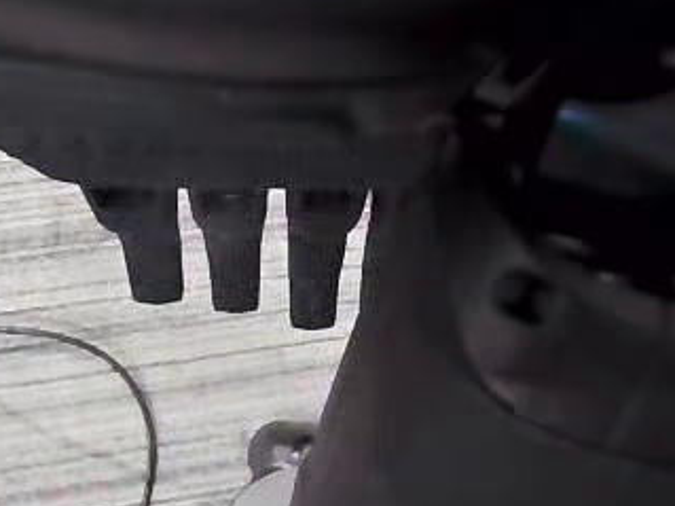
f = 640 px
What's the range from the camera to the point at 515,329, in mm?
Around 57 millimetres
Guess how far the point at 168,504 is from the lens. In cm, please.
Around 56.4 centimetres
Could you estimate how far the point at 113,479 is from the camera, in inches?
Around 22.1 inches
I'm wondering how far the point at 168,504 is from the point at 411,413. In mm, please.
Around 565 millimetres
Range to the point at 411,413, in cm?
Around 7.0 centimetres
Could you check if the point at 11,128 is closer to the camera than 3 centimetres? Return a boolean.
False
